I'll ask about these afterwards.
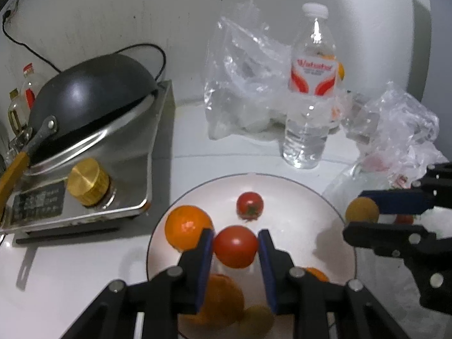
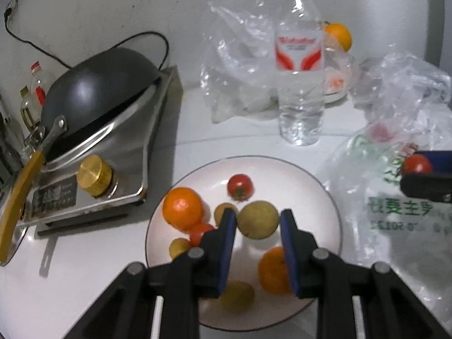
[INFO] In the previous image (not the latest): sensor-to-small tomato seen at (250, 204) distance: 7 inches
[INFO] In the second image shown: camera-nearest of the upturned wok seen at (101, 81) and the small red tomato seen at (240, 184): the small red tomato
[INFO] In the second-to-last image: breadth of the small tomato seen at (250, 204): 1 inch
